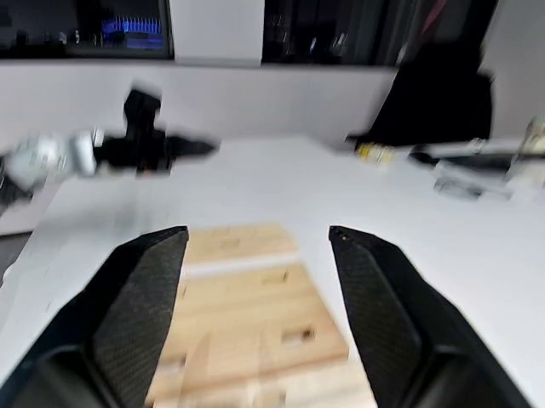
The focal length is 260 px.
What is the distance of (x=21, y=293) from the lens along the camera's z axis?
0.330 meters

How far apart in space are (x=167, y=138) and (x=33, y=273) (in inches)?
10.57

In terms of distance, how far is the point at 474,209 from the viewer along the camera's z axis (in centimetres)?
58.3

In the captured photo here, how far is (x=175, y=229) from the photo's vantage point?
0.313 ft

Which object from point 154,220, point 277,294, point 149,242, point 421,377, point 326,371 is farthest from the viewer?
point 154,220

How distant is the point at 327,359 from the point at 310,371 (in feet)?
0.071

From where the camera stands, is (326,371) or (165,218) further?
(165,218)

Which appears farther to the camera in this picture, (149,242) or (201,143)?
(201,143)

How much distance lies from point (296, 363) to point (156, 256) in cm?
22.8

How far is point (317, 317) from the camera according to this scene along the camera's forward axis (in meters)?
0.298

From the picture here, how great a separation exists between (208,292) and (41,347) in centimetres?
28.2

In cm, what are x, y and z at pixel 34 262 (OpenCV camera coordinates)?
(-33.8, 6.4, 37.8)

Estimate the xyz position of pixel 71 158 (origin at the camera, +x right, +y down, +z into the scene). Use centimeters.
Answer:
(-24.5, -7.7, 32.9)

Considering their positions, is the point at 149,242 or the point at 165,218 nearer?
the point at 149,242

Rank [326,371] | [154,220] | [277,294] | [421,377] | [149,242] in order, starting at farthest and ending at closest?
[154,220]
[277,294]
[326,371]
[149,242]
[421,377]

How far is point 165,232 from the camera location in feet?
0.299

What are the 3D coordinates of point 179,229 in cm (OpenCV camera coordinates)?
(-3.2, 0.4, 9.6)

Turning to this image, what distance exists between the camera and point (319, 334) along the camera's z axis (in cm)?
28.1

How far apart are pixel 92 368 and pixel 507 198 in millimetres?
870

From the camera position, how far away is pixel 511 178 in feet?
2.453

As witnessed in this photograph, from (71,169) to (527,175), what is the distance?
3.507 ft

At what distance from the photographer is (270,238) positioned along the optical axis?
43.3cm

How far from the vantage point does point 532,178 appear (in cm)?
71.8
